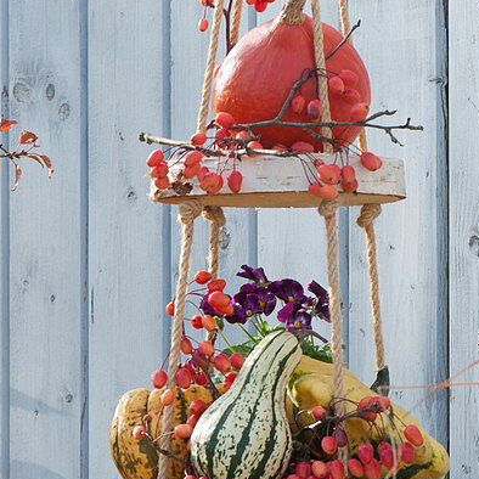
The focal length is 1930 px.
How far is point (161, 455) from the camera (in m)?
1.88
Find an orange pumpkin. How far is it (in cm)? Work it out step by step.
Position in the image: (280, 74)
Endpoints: (223, 62), (368, 100)
Size in pixels = √((368 - 223)² + (100 - 62)²) = 150 px
Actual size ≈ 14.5 cm
Distance = focal length × actual size / size in pixels = 1930 × 14.5 / 150 = 186.6 cm
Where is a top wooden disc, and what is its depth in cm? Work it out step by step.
Position in the image: (283, 184)
Endpoints: (150, 190), (404, 181)
Size in pixels = √((404 - 150)² + (190 - 181)²) = 254 px
Actual size ≈ 24.2 cm
Distance = focal length × actual size / size in pixels = 1930 × 24.2 / 254 = 183.9 cm
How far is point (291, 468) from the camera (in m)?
1.85
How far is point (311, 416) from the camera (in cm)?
185.6
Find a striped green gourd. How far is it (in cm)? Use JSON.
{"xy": [249, 422], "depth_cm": 179.7}
